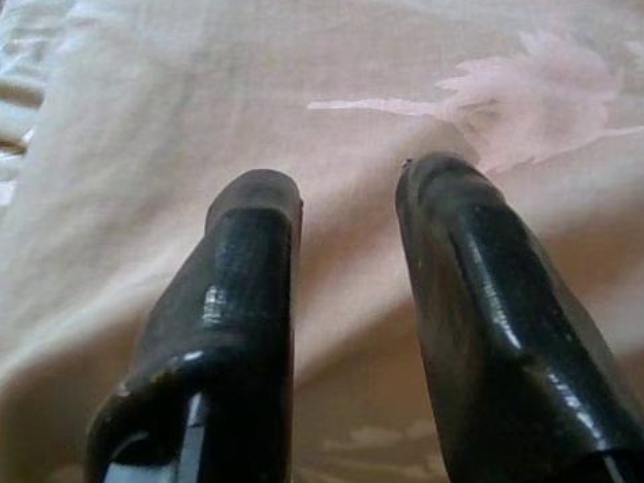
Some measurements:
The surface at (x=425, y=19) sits 8 in from the camera.
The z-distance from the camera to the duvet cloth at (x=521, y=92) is 7 in.
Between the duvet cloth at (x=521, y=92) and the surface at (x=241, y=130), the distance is 4 in.
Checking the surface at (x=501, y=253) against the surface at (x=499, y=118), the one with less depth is the surface at (x=501, y=253).
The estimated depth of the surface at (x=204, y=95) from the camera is 8 in.
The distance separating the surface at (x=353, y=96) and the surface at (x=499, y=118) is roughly 2 in.
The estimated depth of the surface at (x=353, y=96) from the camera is 8 in.
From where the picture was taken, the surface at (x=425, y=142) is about 7 in away.
